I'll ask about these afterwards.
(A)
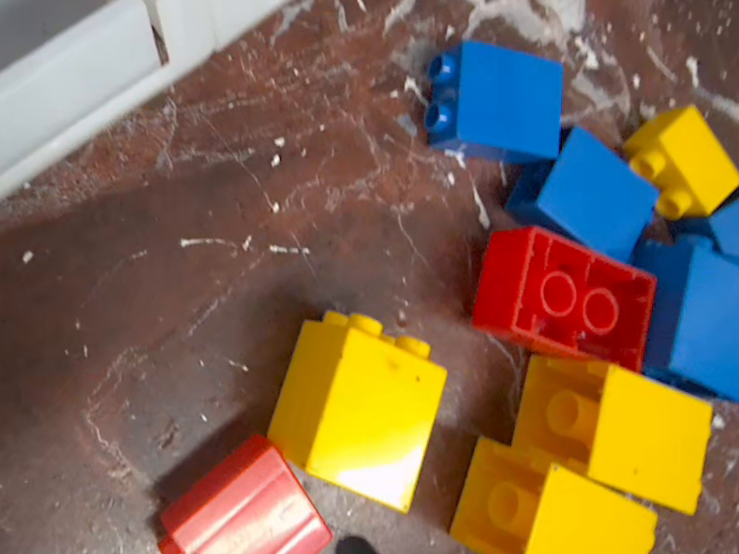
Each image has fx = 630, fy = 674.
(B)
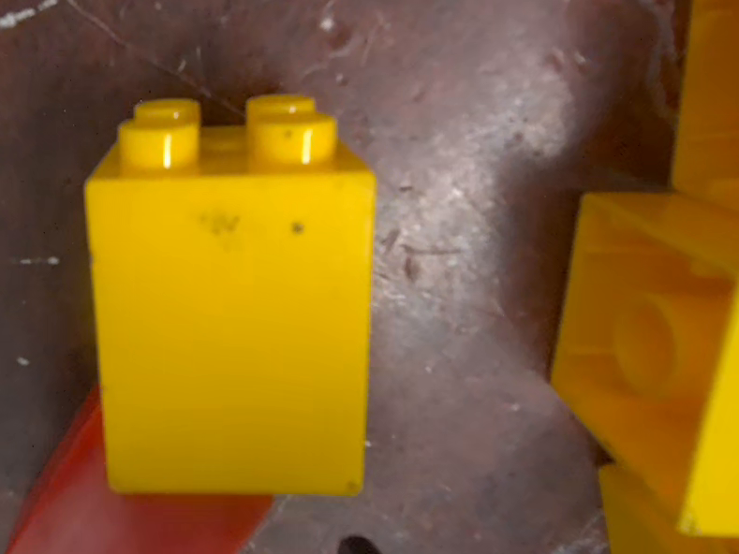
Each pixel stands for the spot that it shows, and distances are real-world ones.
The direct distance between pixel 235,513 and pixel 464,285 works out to 0.050 m.
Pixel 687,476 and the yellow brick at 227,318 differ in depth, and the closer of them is the yellow brick at 227,318.
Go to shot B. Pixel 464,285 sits 0.114 m from the camera.
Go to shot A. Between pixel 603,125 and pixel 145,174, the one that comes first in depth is pixel 145,174.
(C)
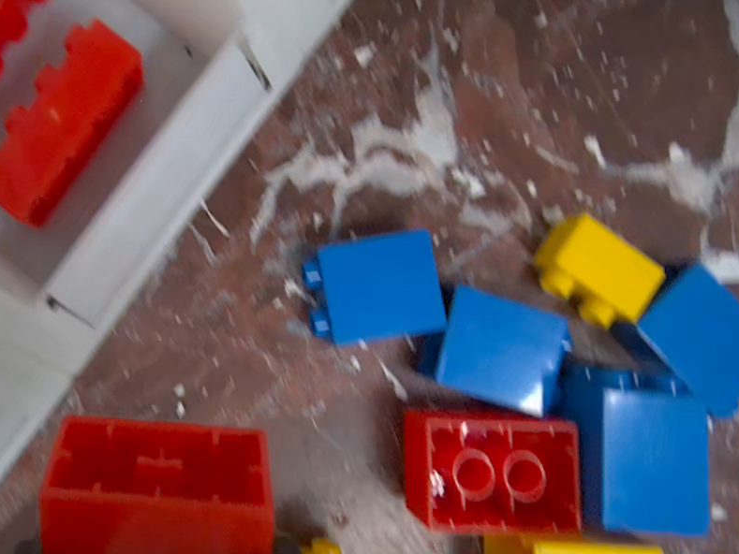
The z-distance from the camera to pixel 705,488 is 0.238 m.
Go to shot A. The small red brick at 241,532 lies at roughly 0.184 m from the camera.
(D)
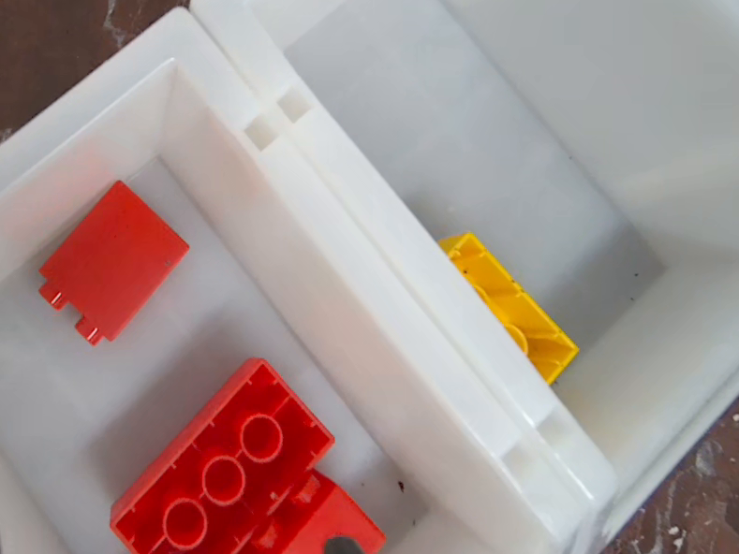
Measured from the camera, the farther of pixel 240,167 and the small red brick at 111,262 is the small red brick at 111,262.
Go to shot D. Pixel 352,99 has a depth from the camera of 0.237 m.
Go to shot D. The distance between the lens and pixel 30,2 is 0.199 m.
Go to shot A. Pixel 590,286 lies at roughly 0.247 m from the camera.
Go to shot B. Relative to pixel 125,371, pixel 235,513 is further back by 0.028 m.
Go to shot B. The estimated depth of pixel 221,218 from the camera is 0.069 m.
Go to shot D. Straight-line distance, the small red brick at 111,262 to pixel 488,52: 0.159 m.
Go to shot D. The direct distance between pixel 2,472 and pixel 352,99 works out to 0.168 m.
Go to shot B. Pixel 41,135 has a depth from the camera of 0.089 m.
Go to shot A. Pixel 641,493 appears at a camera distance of 0.229 m.
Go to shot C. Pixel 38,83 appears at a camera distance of 0.178 m.
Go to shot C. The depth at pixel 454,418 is 0.224 m.
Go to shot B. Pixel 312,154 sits 0.072 m from the camera.
